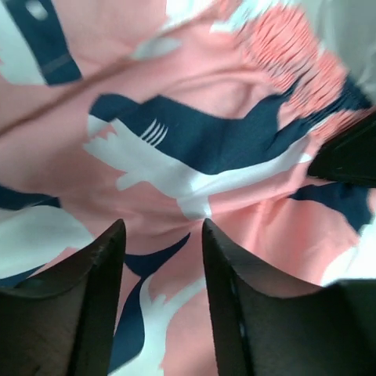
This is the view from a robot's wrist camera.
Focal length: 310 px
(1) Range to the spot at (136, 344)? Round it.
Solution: 7 inches.
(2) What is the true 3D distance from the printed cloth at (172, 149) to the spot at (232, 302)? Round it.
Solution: 4 inches.
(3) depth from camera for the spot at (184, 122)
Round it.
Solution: 6 inches.
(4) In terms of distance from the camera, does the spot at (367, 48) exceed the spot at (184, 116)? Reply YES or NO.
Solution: YES.
